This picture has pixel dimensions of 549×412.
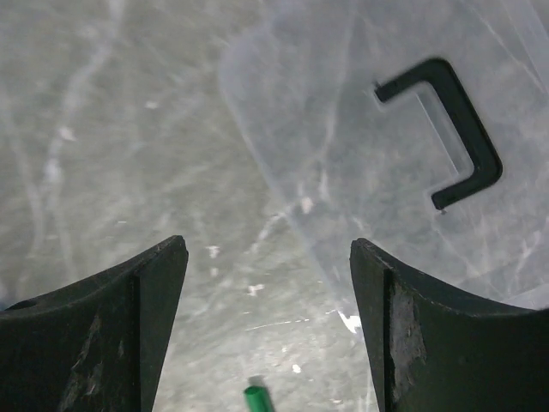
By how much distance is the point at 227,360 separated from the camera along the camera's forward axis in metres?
0.258

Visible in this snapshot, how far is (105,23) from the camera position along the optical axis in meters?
0.243

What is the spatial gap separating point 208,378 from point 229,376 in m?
0.018

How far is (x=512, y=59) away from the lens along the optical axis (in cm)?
19.4

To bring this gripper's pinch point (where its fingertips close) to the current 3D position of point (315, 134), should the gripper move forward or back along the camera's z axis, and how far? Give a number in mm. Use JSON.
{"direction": "forward", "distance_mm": 73}

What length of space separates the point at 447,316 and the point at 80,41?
0.971 feet

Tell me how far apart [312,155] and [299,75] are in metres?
0.052

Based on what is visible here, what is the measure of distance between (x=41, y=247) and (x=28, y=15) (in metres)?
0.183

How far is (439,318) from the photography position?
67mm

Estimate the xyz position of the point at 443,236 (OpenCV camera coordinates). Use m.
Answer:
(0.104, 0.021, 0.214)

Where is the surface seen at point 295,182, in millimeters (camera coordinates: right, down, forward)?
(10, -14, 230)

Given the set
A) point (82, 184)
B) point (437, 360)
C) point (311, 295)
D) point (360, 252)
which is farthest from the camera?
point (82, 184)

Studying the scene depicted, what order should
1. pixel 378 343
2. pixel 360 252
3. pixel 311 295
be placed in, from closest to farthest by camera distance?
pixel 378 343 < pixel 360 252 < pixel 311 295

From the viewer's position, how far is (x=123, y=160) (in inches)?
10.01

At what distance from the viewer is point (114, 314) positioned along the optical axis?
8.6 cm

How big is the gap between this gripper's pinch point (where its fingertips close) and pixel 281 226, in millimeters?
86

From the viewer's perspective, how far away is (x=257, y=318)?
24.8 cm

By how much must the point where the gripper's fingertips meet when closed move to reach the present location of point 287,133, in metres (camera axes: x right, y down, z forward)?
(0.008, -0.064, 0.077)

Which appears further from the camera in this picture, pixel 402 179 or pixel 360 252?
pixel 402 179

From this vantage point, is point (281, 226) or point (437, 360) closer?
point (437, 360)

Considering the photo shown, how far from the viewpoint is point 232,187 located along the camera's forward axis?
0.239 meters

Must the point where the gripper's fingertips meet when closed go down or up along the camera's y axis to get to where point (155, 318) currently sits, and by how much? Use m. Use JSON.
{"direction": "down", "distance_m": 0.022}

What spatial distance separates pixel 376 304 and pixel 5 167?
1.040 feet

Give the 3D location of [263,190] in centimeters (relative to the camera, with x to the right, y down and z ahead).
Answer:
(-1.2, -0.9, 23.5)

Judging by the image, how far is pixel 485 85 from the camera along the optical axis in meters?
0.198

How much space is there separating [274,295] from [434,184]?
0.432 feet
